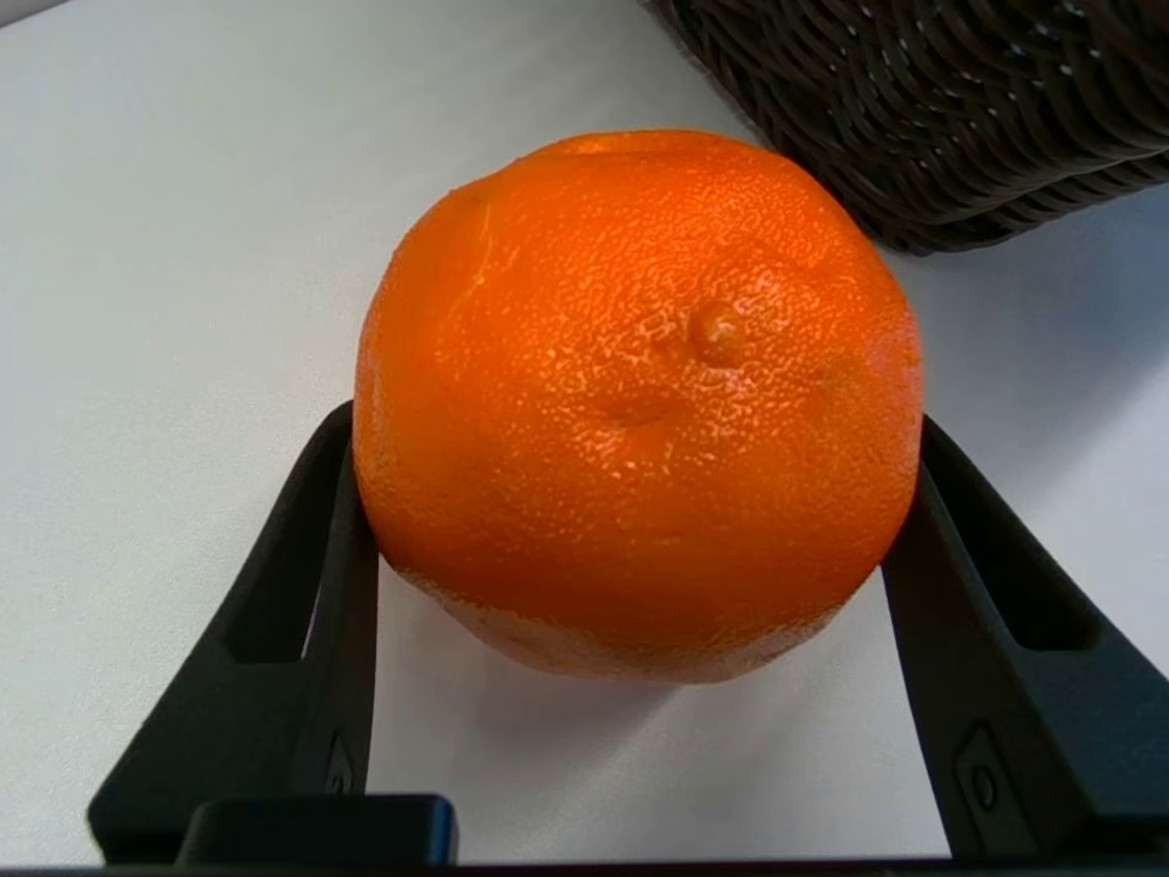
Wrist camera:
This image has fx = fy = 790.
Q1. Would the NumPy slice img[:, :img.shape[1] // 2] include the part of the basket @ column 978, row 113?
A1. No

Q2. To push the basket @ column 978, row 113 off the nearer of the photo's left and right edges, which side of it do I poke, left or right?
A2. Left

